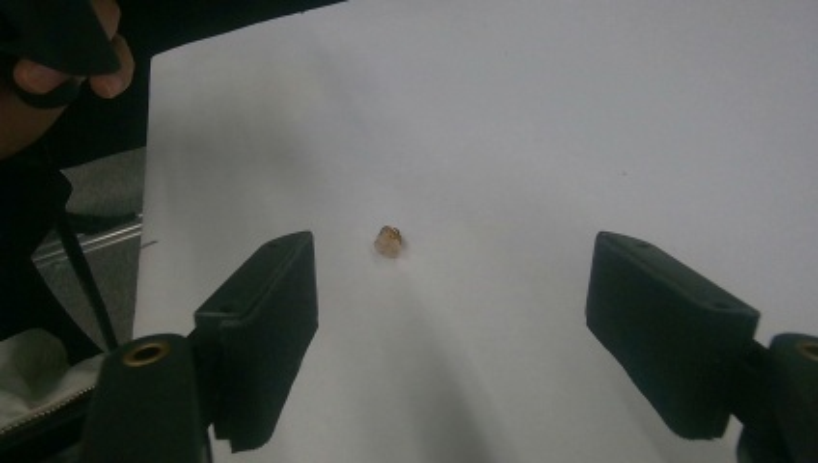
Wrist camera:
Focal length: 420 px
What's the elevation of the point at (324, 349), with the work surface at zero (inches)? 0.0 in
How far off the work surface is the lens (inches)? 6.0 in
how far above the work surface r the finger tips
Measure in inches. 2.4 in
